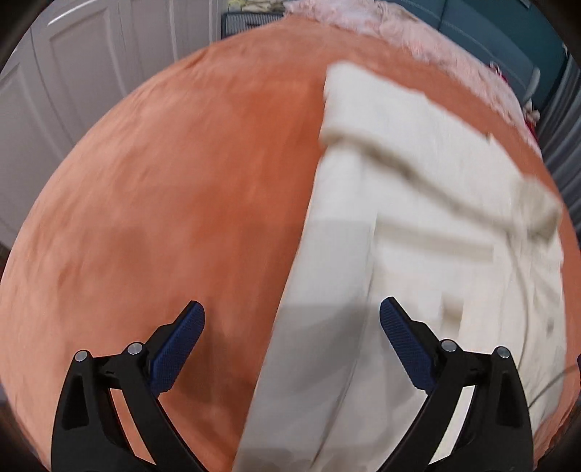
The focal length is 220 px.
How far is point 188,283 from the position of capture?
12.9 cm

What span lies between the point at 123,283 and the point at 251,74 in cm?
31.5

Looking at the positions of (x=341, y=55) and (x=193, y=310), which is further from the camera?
(x=341, y=55)

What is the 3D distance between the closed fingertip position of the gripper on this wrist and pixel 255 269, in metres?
0.03

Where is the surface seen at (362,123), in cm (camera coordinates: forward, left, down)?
(17.7, -6.5, -10.2)

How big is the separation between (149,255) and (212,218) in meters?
0.05

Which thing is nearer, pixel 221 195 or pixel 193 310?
pixel 193 310

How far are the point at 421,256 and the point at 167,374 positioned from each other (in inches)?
6.55

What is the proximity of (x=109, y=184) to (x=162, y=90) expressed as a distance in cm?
17.8

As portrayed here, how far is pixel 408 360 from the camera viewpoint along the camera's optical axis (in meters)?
0.07

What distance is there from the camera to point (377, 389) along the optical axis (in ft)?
0.32

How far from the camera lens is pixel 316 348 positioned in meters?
0.10

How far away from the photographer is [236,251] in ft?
0.48

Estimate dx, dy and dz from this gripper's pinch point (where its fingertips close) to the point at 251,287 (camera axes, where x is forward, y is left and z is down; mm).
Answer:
(6, 25, -3)

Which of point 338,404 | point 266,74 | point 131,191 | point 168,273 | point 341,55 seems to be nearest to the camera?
point 338,404

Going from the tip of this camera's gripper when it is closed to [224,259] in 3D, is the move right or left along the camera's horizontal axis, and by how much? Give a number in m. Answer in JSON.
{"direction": "left", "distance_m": 0.044}

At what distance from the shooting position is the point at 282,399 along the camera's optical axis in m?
0.09

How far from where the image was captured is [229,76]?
0.839 feet

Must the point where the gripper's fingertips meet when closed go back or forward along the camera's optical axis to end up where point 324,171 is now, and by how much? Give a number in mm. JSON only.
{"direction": "forward", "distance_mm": 33}

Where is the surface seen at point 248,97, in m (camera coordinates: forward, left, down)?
(0.231, 0.051, -0.170)

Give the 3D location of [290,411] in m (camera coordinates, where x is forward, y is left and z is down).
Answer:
(0.088, 0.000, 0.089)

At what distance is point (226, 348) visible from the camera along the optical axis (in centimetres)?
11.5

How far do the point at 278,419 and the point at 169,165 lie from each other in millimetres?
204

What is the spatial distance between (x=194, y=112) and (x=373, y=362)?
0.28 metres

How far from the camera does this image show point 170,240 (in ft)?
0.46

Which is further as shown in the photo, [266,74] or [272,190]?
[266,74]

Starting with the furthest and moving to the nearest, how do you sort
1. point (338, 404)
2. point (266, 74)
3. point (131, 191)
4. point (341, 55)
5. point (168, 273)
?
point (341, 55)
point (266, 74)
point (131, 191)
point (168, 273)
point (338, 404)
